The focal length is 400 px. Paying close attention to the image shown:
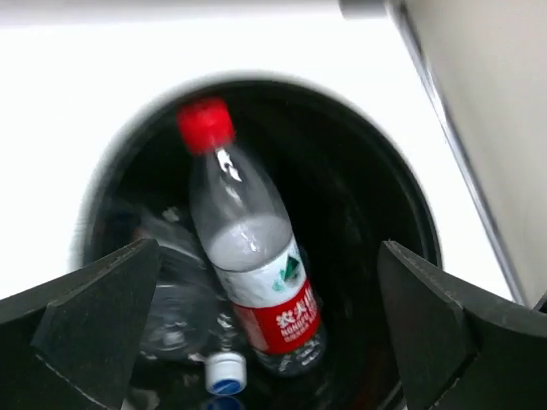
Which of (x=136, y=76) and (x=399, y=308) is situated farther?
(x=136, y=76)

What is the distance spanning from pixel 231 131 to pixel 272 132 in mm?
40

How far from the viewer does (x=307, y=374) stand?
1.070 feet

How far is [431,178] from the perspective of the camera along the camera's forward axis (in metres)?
0.663

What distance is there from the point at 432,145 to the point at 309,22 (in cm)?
29.5

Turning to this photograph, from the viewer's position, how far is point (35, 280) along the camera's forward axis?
1.350ft

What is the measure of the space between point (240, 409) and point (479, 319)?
28.8cm

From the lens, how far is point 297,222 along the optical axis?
35.2 centimetres

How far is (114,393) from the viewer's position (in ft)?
0.370

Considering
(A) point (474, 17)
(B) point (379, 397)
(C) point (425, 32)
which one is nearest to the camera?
(B) point (379, 397)

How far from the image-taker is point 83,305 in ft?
0.311

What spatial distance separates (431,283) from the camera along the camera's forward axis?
98mm

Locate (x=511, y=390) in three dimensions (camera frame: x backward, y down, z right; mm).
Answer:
(-62, 30, 38)

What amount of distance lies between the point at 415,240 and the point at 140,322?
211mm

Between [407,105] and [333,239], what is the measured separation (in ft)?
1.436

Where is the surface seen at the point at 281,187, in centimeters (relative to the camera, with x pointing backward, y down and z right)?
(-33.0, -1.4, 0.7)

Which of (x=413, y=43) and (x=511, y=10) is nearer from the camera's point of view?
(x=511, y=10)

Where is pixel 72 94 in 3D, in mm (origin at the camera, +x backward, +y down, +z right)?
(-469, -131, -239)

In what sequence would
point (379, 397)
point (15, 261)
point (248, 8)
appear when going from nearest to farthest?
point (379, 397)
point (15, 261)
point (248, 8)

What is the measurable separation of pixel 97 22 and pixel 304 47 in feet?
0.983

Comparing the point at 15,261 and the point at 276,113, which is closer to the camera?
the point at 276,113

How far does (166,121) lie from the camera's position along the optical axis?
236mm

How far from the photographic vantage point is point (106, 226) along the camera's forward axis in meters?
0.211
